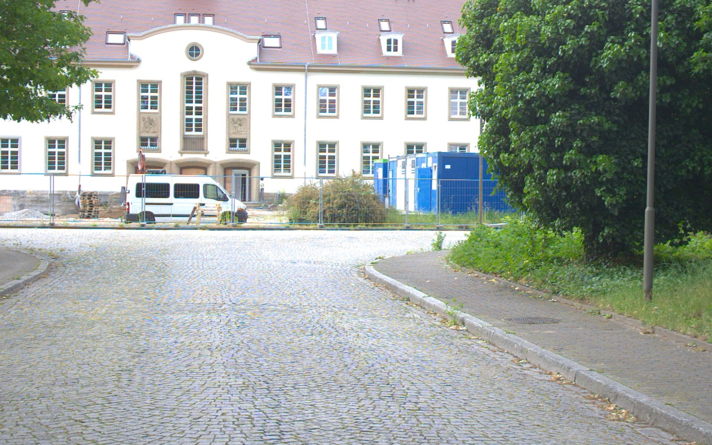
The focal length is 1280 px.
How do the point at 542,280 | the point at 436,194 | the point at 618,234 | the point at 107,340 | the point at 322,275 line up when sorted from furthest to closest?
1. the point at 436,194
2. the point at 322,275
3. the point at 542,280
4. the point at 618,234
5. the point at 107,340

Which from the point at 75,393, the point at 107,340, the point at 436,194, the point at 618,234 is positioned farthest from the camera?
the point at 436,194

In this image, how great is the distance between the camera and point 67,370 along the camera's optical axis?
1143 cm

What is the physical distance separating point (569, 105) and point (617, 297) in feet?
10.5

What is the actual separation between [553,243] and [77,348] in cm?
1093

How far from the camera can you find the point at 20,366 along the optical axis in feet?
38.8

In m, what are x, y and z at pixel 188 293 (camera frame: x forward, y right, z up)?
(19.21, -2.51, -1.06)

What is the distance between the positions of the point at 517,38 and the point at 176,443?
12.8 metres

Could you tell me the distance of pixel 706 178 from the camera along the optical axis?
19947mm

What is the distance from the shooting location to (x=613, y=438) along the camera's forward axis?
8647 millimetres

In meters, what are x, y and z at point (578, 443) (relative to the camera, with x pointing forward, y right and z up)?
(8.39, 1.46, -1.43)

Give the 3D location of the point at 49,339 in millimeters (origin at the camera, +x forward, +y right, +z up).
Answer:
(14033, -3348, -1266)

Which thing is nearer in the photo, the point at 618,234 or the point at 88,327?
the point at 88,327

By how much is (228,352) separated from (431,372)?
7.17 ft

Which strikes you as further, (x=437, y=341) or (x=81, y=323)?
(x=81, y=323)

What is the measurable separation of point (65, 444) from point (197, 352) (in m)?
4.39

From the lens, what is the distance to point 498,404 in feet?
32.1

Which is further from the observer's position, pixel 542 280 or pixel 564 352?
pixel 542 280

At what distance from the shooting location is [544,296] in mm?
18791

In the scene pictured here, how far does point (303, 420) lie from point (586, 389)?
333 cm

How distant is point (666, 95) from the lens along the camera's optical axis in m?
17.9

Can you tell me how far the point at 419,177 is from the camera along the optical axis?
61.1m

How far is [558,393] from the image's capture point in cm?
1069
